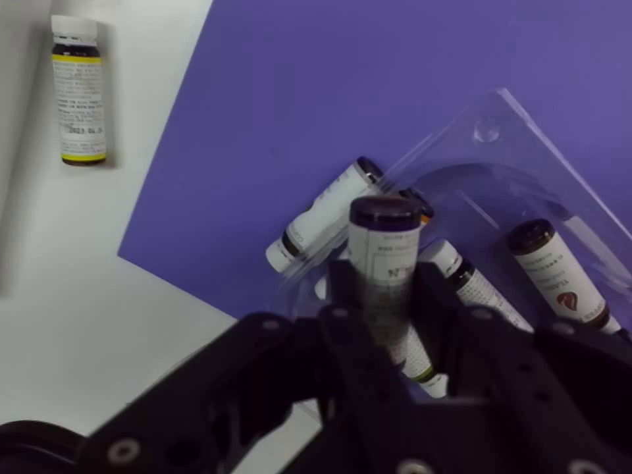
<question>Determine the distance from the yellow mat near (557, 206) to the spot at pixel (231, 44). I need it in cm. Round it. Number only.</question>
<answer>Yellow mat not visible.</answer>
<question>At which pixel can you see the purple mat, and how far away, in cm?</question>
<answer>(282, 85), 26 centimeters</answer>
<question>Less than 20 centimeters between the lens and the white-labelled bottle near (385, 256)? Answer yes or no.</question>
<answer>Yes.</answer>
